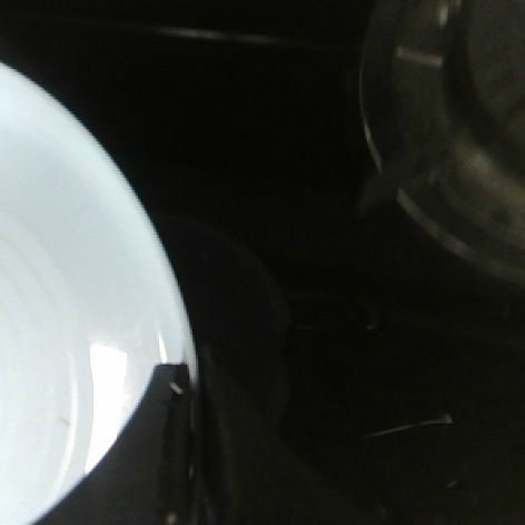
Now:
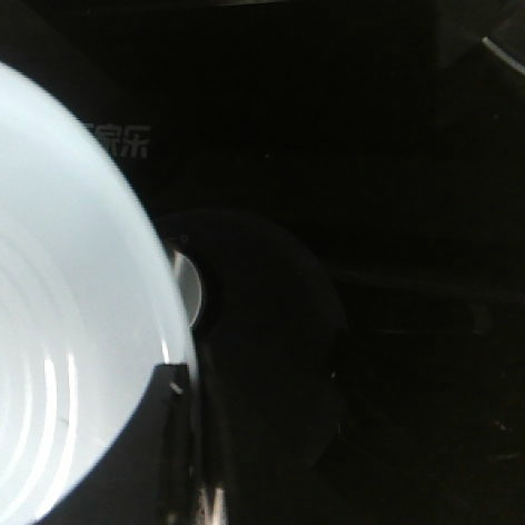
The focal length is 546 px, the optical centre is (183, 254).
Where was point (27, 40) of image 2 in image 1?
out of view
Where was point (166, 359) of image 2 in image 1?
moved
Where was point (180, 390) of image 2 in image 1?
on the gripper
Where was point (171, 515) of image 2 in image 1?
on the gripper
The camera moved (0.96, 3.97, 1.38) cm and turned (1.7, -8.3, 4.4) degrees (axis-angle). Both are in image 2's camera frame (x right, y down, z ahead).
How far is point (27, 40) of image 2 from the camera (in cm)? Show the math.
In image 1: out of view, so can't triangulate
Depth: about 28.0 cm
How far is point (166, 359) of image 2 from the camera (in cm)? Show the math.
In image 1: it moved, so can't triangulate
Depth: about 12.1 cm
